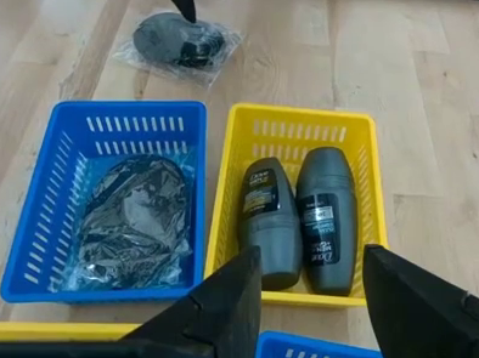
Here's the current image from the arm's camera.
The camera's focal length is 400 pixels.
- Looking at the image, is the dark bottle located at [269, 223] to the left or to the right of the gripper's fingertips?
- left
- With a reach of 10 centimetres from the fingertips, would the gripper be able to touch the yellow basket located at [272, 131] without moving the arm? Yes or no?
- no
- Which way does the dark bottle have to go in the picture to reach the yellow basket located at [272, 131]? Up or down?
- up
